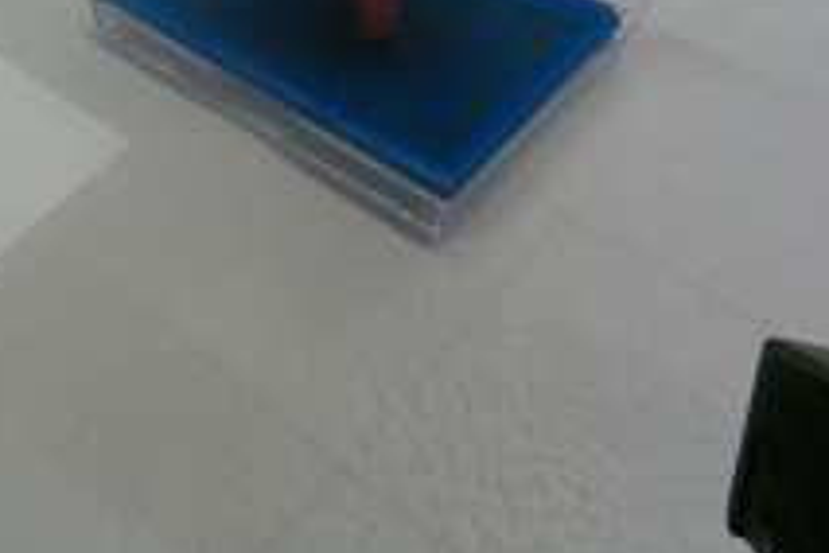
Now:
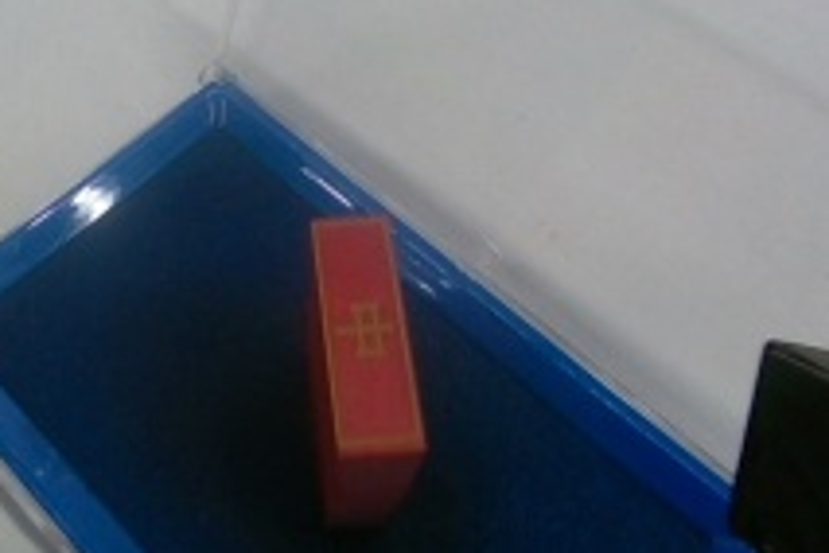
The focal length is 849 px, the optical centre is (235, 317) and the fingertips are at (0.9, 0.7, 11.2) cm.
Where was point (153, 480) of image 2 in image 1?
[262, 34]
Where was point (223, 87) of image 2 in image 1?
out of view
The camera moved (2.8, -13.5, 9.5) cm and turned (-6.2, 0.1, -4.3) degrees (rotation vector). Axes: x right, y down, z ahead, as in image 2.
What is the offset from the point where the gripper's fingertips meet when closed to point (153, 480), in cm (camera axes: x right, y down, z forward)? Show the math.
Same point in image 1: (262, 34)
Lens distortion: small
With the camera's turn undone = (262, 34) rotated by (6.2, -0.1, 4.3) degrees = (287, -69)
Shift in y = -69 − 480 = -549 px
Pixels from centre = -69 − 317 = -386 px
Depth = (focal length × move down − pixels from centre × move ahead) ÷ shift = (849 × (-13.5) − (-386) × 9.5) ÷ (-549) = (-11461.5 − (-3667)) ÷ (-549) = -7794.5 ÷ (-549) = 14.2 cm
Right of the camera = (x − centre x) × depth ÷ focal length = (153 − 235) × 14.2 ÷ 849 = -1.4 cm
Down from the camera = (y − centre y) × depth ÷ focal length = (480 − 317) × 14.2 ÷ 849 = 2.7 cm
Offset = (right, down, depth) − fingertips = (-1.4, 2.7, 14.2) − (0.9, 0.7, 11.2) = (-2.3, 2.0, 3.0) cm
If I closed now, would that point be between the fingertips? no
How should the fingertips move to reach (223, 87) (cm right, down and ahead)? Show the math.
Same point in image 1: out of view, so can't triangulate
Depth by eye ≈ 17.2 cm
Right of the camera = (x − centre x) × depth ÷ focal length = (223 − 235) × 17.2 ÷ 849 = -0.2 cm
Down from the camera = (y − centre y) × depth ÷ focal length = (87 − 317) × 17.2 ÷ 849 = -4.7 cm
Offset = (right, down, depth) − fingertips = (-0.2, -4.7, 17.2) − (0.9, 0.7, 11.2) = (-1.1, -5.4, 6.0) cm
If I closed now, would that point be between the fingertips? no
